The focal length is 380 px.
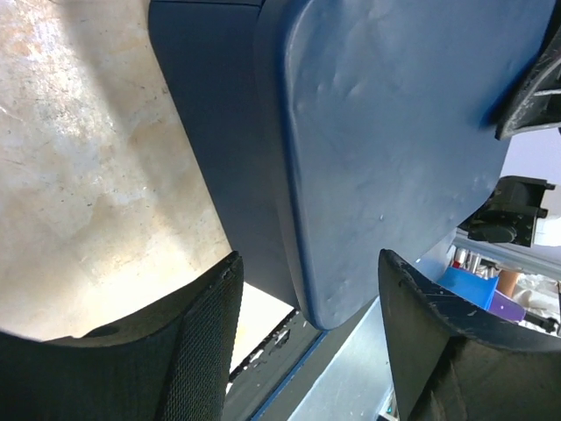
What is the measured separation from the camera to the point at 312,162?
14.0 centimetres

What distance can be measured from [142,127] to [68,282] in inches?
2.60

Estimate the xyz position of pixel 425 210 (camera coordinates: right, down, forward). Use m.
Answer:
(0.088, 0.000, 0.224)

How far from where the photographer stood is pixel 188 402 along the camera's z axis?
8.2cm

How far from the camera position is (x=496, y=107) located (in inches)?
8.45

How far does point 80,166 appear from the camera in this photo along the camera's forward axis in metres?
0.140

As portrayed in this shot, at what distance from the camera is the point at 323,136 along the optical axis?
0.137m

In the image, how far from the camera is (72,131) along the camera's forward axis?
13.4cm

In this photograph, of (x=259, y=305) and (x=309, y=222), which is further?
(x=259, y=305)

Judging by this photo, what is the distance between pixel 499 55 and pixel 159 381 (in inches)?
8.35

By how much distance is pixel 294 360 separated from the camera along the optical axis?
0.342 m

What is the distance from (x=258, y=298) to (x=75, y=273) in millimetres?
135

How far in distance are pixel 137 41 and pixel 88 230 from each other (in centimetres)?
7.3

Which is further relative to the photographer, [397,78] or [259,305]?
[259,305]

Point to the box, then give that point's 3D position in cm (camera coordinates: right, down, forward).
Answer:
[214, 132], at (-2.6, -3.2, 15.5)

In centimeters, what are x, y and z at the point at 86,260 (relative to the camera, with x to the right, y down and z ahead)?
(-7.5, 2.0, 15.3)

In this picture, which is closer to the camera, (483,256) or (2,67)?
(2,67)

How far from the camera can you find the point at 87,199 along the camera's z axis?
0.479ft
